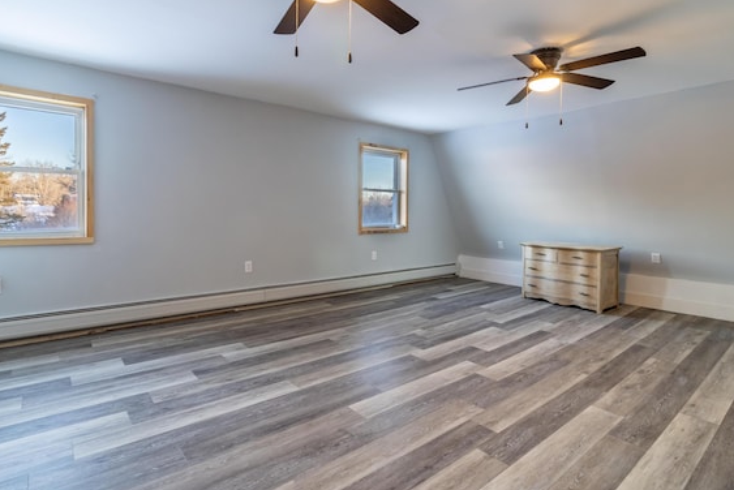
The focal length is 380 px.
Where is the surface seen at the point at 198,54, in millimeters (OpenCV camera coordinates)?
(-1360, -1545, 2983)

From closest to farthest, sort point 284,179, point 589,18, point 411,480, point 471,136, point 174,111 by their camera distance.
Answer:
point 411,480 → point 589,18 → point 174,111 → point 284,179 → point 471,136

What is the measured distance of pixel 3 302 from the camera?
3.05m

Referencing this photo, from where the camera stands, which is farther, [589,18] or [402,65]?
[402,65]

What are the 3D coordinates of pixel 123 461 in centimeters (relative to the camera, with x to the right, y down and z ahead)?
(-110, 98, 171)

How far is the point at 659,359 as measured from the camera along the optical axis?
3177 millimetres

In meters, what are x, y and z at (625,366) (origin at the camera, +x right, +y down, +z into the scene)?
(1.94, 0.91, 2.99)

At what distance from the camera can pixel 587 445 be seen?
6.50ft

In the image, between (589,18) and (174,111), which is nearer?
(589,18)

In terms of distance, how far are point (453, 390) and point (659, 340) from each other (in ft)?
7.83

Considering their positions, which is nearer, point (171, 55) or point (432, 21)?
point (432, 21)

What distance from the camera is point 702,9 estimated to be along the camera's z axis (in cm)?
232

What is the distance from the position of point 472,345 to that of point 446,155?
3.53 metres

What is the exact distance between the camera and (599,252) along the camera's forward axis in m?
4.56

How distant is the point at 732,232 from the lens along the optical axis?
13.4 ft

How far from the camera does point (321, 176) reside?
195 inches

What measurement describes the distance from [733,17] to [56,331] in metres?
5.51

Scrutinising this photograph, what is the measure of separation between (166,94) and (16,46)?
1145mm

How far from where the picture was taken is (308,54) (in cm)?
297

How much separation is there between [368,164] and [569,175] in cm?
262

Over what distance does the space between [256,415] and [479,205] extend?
4.86 metres

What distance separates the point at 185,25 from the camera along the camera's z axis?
252cm

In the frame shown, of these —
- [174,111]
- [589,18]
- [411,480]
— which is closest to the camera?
[411,480]
